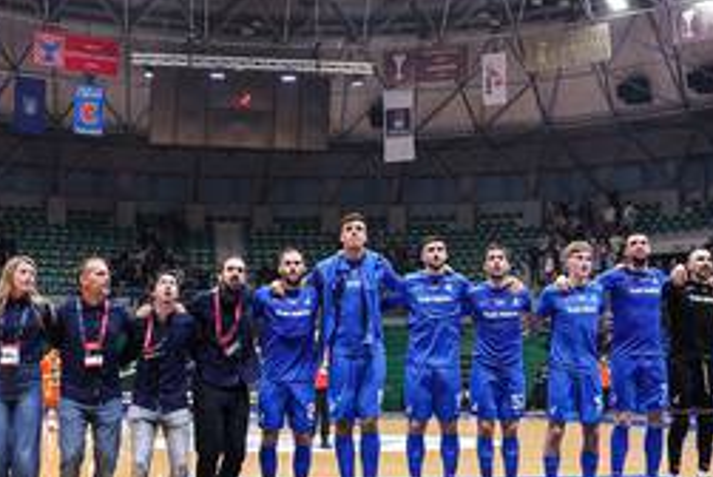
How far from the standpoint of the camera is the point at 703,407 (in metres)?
11.8

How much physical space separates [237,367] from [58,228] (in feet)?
114

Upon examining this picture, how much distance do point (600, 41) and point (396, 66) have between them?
21.1 ft

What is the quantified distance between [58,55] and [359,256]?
23.7 m

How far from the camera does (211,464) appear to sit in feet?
34.8

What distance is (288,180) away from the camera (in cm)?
4624

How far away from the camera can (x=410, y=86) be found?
114 ft

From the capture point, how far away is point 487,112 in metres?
42.1

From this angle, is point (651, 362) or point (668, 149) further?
point (668, 149)

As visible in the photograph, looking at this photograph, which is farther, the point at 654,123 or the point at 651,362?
the point at 654,123

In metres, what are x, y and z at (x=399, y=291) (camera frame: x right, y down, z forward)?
(0.43, 0.51, 11.04)

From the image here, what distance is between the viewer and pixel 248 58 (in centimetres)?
3788

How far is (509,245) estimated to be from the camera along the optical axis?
43305 millimetres

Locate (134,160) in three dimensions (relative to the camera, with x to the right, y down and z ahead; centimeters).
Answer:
(-906, -326, 4573)

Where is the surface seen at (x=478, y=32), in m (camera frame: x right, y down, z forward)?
(4.46, -7.51, 39.61)

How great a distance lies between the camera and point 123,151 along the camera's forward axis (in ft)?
149

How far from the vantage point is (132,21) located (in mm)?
39402

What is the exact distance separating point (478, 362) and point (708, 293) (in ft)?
8.70

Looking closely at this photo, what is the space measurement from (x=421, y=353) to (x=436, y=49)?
25363 mm

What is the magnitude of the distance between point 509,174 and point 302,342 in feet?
116
